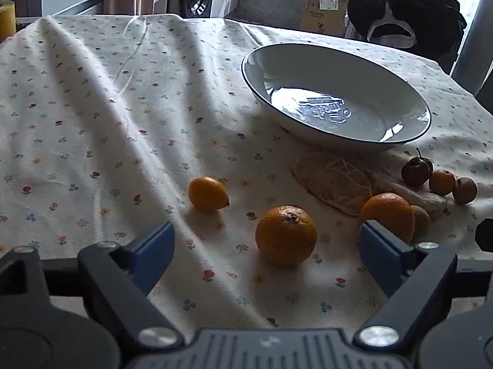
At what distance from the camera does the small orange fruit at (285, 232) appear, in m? approx. 0.22 meters
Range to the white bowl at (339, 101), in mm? approx. 426 millimeters
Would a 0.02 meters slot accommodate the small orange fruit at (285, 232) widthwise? no
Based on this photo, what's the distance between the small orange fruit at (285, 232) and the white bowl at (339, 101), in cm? approx. 24 centimeters
